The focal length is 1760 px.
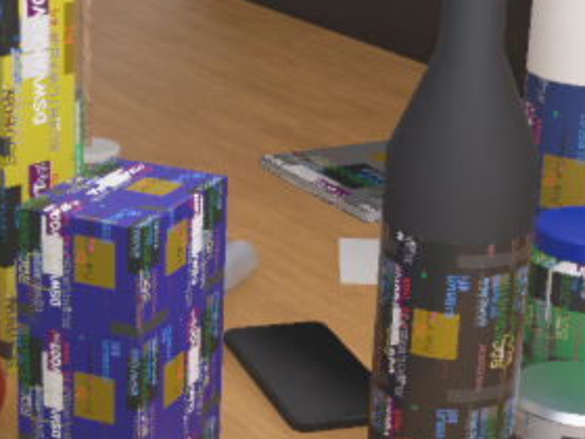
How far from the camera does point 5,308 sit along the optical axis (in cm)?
103.6

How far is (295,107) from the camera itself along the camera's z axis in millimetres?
1671

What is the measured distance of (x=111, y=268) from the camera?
0.807 m

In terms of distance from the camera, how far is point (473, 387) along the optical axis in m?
0.879

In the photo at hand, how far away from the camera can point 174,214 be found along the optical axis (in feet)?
2.710

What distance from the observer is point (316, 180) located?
4.659 feet

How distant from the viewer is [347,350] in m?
1.090

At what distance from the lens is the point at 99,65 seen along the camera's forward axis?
1798 mm

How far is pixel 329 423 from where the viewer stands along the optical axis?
995 mm
